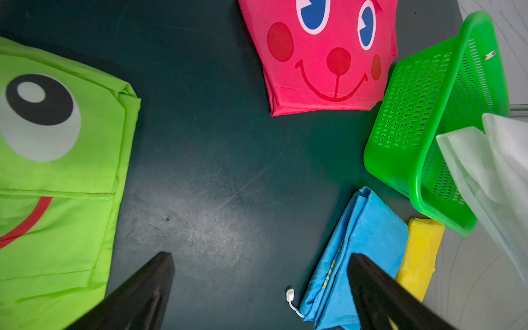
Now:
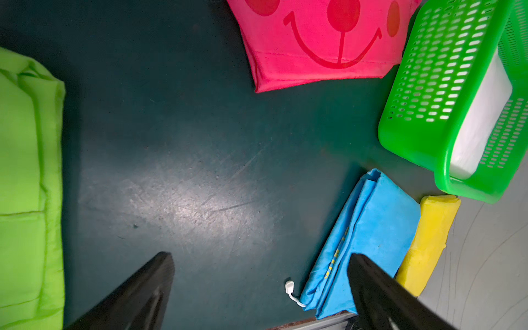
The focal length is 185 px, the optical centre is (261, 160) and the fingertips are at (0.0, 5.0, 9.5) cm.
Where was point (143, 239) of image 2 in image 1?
[172, 231]
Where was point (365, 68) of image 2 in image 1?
[355, 102]
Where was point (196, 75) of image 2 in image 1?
[228, 100]
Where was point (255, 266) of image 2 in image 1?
[260, 269]
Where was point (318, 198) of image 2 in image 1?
[316, 211]
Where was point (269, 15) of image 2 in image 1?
[285, 61]
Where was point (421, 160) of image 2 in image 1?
[398, 184]
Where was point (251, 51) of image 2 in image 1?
[270, 85]
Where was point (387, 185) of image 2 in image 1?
[377, 202]
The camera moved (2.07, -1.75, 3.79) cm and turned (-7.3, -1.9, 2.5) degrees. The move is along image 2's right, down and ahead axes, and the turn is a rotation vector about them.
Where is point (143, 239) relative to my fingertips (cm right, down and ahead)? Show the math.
Match in image 1: (172, 231)
Lens distortion: small
With the camera's turn undone = (172, 231) rotated by (7.3, 1.9, -2.5) degrees = (185, 208)
Disparity in x = 185 - 143 = 42 px
Pixels from centre = 185 - 261 = -76 px
Depth = (focal length * move right - pixels from centre * move ahead) / disparity = (185 * 2.07 - (-76) * 3.79) / 42 = (382.95 - (-288.04)) / 42 = 670.99 / 42 = 16.0 cm
Right of the camera: about -10.2 cm
Down from the camera: about 6.4 cm
Offset = (right, down, depth) - fingertips = (-10.2, 6.4, 16.0) - (0.0, 5.0, 9.5) = (-10.2, 1.4, 6.5) cm
Between the fingers? no
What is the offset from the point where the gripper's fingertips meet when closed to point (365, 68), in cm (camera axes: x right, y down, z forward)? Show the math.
Match in image 1: (355, 102)
Lens distortion: small
With the camera's turn undone = (355, 102) rotated by (7.3, 1.9, -2.5) degrees = (365, 69)
Disparity in y = 69 - 68 = 1 px, too small to triangulate
Depth: about 21.8 cm
Right of the camera: about 12.3 cm
Down from the camera: about -10.2 cm
Offset = (right, down, depth) - fingertips = (12.3, -10.2, 21.8) - (0.0, 5.0, 9.5) = (12.3, -15.2, 12.3) cm
Between the fingers? no
